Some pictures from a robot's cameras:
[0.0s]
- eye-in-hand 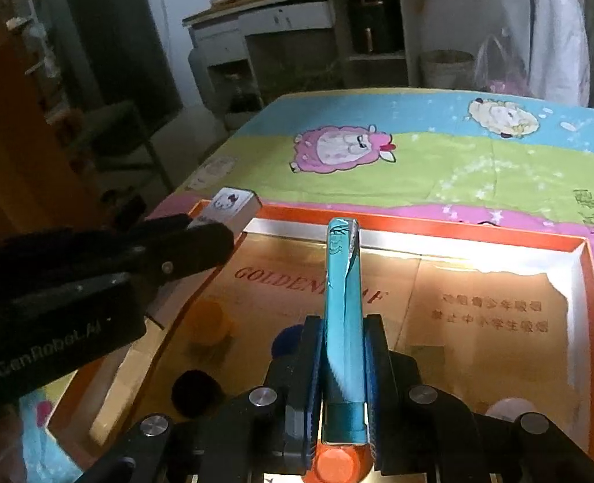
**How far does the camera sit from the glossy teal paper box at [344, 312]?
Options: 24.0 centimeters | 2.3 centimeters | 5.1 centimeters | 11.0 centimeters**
11.0 centimeters

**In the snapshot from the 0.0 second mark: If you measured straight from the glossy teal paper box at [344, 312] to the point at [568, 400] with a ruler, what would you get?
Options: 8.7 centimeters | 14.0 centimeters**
14.0 centimeters

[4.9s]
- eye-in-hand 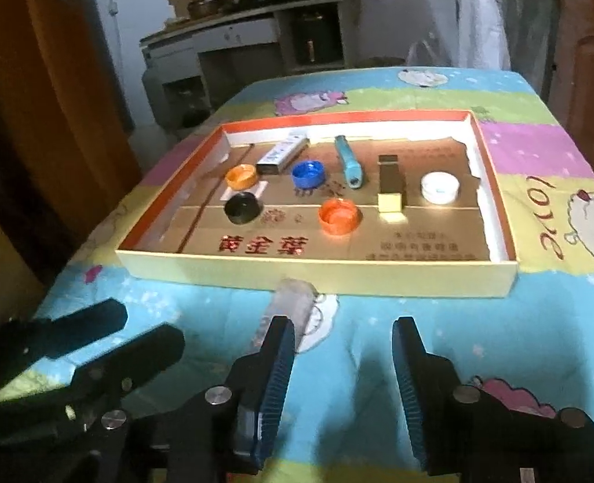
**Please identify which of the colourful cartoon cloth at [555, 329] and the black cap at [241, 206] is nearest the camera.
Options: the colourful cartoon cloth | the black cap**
the colourful cartoon cloth

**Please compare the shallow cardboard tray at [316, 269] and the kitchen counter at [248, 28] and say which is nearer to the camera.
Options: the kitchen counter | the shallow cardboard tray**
the shallow cardboard tray

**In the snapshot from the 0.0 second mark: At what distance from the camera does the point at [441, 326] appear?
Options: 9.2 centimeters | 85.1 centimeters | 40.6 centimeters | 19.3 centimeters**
19.3 centimeters

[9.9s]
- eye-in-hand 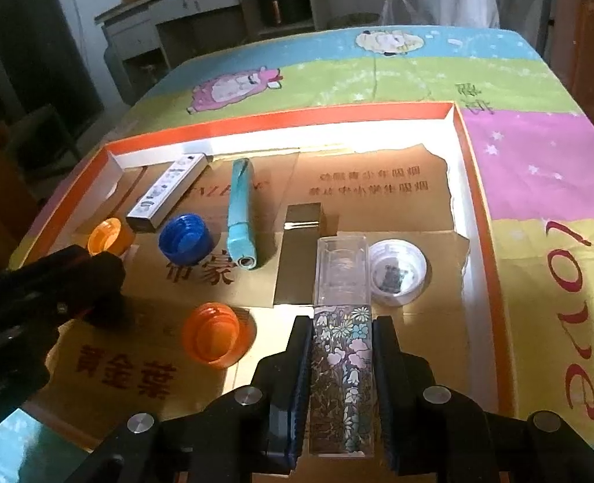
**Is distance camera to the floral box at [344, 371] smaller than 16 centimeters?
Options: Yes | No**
Yes

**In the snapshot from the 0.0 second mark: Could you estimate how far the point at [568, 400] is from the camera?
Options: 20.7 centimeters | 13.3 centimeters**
13.3 centimeters

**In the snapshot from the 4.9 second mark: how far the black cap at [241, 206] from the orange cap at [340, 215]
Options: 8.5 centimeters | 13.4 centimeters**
8.5 centimeters

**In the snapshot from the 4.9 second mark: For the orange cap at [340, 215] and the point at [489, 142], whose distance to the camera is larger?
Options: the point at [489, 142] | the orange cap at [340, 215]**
the point at [489, 142]

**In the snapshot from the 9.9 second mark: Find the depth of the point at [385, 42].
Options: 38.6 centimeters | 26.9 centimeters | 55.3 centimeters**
38.6 centimeters

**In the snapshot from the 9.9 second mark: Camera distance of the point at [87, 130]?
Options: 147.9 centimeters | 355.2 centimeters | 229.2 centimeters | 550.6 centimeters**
229.2 centimeters

